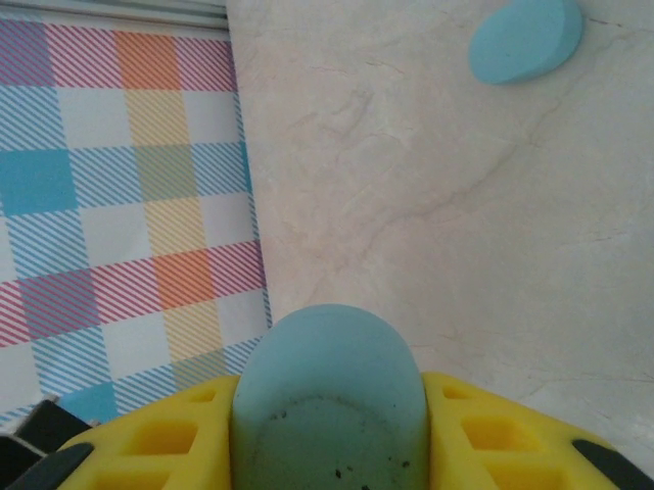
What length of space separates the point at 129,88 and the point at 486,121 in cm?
55.6

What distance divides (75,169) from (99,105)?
10.4cm

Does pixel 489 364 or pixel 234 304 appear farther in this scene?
pixel 234 304

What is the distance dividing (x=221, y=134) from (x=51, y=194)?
0.890 feet

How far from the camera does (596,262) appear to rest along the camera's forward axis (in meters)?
0.23

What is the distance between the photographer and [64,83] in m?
0.57

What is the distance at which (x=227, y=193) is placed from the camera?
2.275 ft

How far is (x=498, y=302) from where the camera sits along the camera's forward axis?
11.42 inches

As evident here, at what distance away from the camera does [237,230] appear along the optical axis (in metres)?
0.70

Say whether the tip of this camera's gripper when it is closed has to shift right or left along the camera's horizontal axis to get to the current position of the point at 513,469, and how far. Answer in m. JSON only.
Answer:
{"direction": "right", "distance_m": 0.026}

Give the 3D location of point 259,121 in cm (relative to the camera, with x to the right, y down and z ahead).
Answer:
(-9.3, -18.3, 58.8)

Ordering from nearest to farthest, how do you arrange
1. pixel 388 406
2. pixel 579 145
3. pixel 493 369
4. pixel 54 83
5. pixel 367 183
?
pixel 388 406, pixel 579 145, pixel 493 369, pixel 367 183, pixel 54 83

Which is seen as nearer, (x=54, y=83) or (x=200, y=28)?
(x=54, y=83)

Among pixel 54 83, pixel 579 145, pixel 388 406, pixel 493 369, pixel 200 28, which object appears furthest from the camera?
pixel 200 28

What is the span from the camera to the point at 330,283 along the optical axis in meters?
0.49

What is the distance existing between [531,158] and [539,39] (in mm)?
70

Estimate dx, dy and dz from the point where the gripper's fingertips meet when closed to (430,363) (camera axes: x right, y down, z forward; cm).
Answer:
(9.6, 7.1, 26.8)

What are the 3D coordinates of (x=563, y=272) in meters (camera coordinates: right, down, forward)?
(0.149, 0.016, 0.246)

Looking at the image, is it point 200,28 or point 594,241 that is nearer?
point 594,241

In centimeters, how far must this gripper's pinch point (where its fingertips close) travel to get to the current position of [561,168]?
21.7

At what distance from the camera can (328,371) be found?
0.07 m

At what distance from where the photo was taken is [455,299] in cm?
32.4

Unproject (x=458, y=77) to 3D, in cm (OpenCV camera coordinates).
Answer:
(9.8, -12.2, 28.7)

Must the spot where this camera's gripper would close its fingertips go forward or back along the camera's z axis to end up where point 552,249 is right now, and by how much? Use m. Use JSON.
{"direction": "forward", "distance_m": 0.157}

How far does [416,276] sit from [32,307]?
0.53 meters

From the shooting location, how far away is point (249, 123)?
61.8 centimetres

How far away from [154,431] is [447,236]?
0.28 metres
